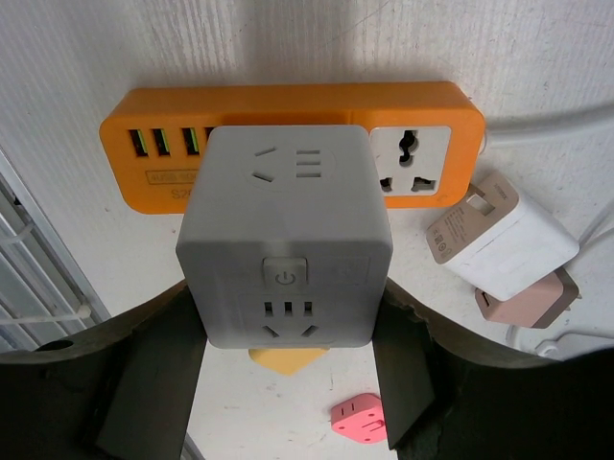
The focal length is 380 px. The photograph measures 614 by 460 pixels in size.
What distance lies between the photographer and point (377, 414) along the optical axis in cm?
34.6

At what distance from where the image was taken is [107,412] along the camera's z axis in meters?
0.07

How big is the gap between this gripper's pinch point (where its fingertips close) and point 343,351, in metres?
0.18

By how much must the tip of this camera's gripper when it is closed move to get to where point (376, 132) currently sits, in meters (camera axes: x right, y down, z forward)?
(0.034, -0.058, 0.003)

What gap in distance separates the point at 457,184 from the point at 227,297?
0.12 metres

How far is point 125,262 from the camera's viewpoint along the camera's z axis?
0.24 meters

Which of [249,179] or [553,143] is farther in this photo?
[553,143]

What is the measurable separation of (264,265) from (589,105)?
0.590 ft

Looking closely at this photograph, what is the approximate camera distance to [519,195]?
18.1cm

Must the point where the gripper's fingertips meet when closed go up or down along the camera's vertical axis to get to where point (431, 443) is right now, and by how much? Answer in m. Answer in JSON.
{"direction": "down", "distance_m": 0.026}

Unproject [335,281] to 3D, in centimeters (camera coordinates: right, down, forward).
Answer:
(0.8, 1.3, 10.7)

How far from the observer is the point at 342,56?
0.16 m

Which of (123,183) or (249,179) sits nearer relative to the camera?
(249,179)

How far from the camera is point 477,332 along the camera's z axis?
0.959 ft

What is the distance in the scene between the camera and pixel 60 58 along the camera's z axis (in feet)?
0.53

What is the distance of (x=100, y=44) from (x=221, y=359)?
0.784 feet

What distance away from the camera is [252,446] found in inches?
16.57

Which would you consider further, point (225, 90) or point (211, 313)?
point (225, 90)

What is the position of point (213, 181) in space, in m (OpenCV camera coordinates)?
(-0.028, -0.016, 0.113)

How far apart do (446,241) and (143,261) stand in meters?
0.18

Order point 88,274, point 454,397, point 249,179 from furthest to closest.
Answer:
1. point 88,274
2. point 249,179
3. point 454,397

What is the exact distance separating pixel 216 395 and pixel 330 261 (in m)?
0.30

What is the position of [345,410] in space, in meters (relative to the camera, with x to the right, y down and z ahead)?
(0.036, 0.165, 0.352)

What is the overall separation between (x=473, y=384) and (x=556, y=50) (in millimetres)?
171

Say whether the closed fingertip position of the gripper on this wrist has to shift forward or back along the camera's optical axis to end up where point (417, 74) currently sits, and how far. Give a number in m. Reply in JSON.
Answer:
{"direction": "forward", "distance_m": 0.019}

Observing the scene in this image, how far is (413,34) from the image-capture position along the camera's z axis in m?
0.16

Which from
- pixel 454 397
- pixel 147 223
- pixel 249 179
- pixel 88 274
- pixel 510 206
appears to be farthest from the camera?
pixel 88 274
